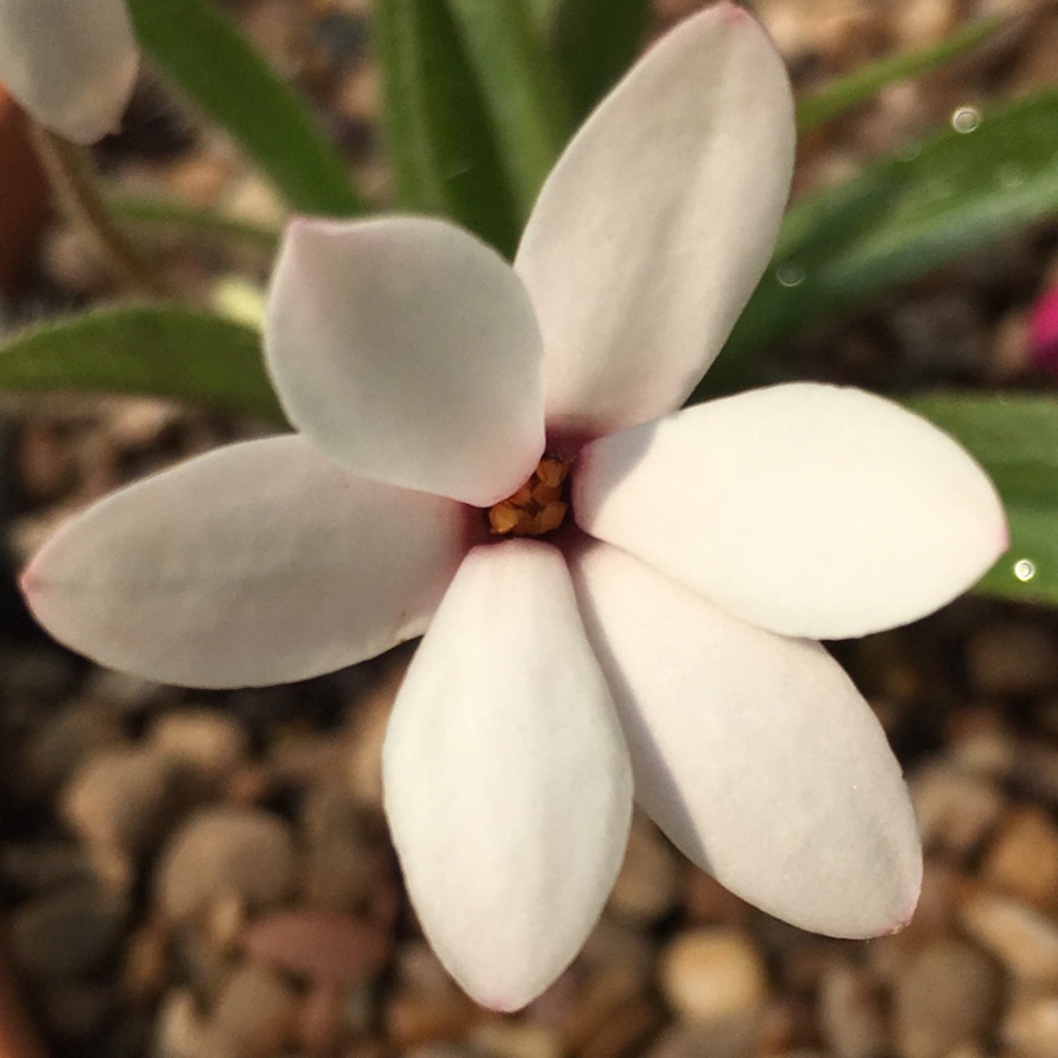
Determine whether the flower petal near [505, 775] is wider than 0.02 m.
(a) Yes
(b) No
b

The flower stem — depth?
(a) 0.07 m
(b) 0.13 m
a

What's the distance between the flower stem near [93, 209] and the flower petal near [505, 775]?
(a) 0.02 m
(b) 0.03 m
b

